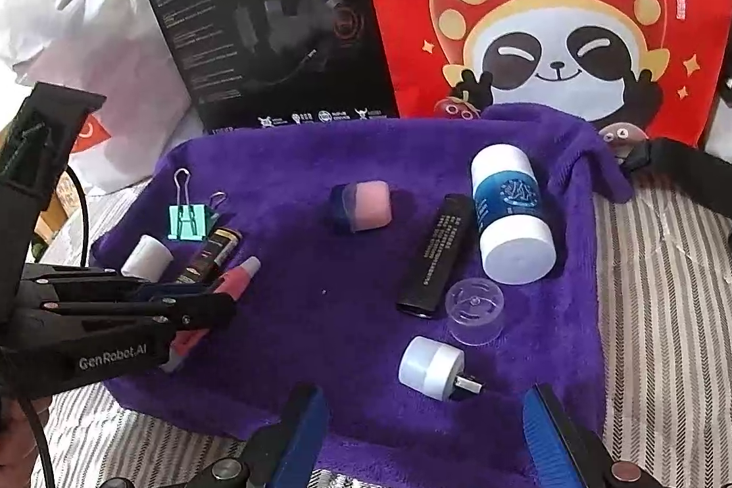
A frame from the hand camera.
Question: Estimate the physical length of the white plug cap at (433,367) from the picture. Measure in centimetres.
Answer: I'd put the white plug cap at (433,367) at 3.4 cm.

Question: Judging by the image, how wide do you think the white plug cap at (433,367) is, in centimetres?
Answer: 2.3 cm wide.

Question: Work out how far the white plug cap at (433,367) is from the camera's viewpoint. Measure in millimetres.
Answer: That's 157 mm.

